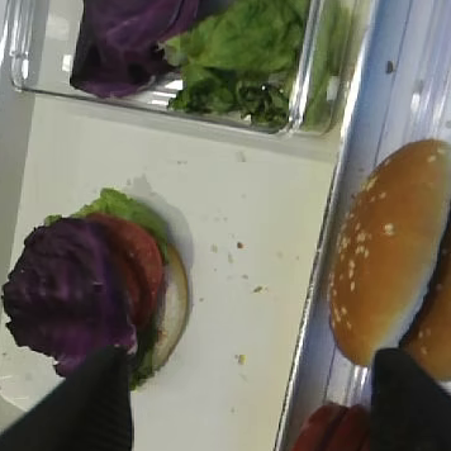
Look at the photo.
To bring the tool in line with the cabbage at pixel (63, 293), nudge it left.
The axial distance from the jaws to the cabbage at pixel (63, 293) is 0.19 metres.
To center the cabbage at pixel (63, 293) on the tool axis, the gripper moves 0.10 metres left and 0.08 metres down.
